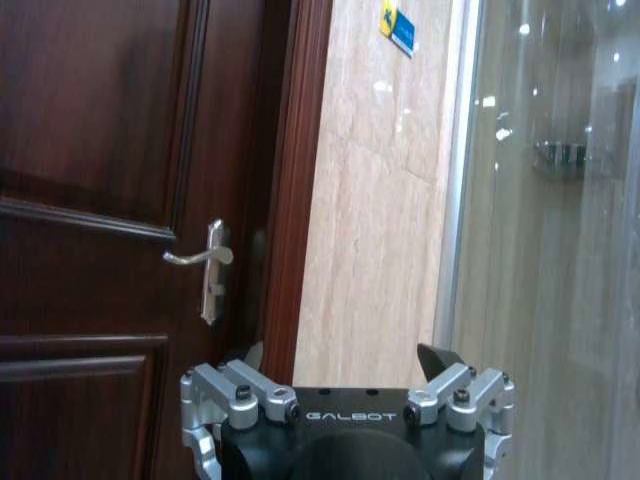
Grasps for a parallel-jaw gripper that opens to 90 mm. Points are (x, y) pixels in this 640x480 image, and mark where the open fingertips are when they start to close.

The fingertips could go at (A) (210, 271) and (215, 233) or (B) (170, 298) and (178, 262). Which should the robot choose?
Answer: A

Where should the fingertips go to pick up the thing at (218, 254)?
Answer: [[195, 242], [195, 268]]

